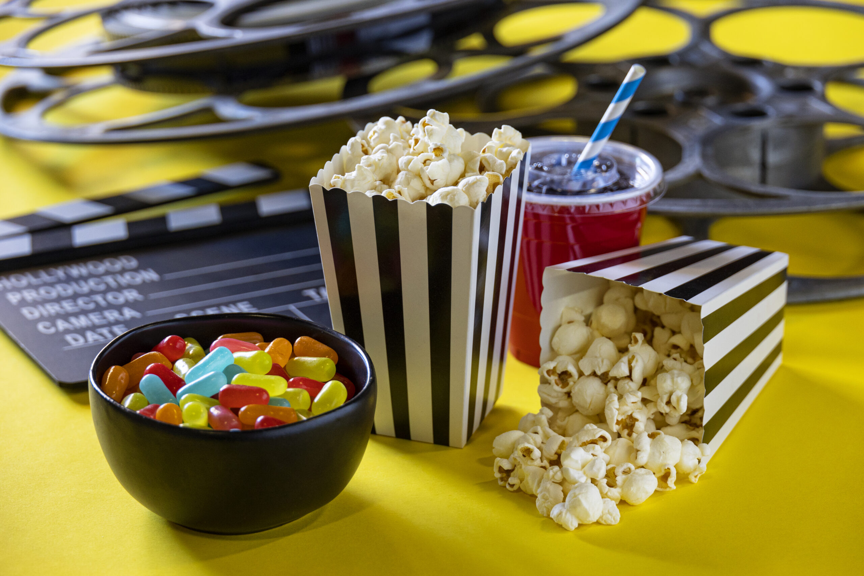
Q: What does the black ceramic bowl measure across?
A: approximately 12.1 cm
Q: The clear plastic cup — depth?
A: approximately 73.1 cm
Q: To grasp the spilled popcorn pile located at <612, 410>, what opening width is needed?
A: approximately 9.7 cm
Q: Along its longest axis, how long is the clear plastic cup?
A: approximately 13.2 cm
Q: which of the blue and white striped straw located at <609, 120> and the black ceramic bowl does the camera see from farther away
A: the blue and white striped straw
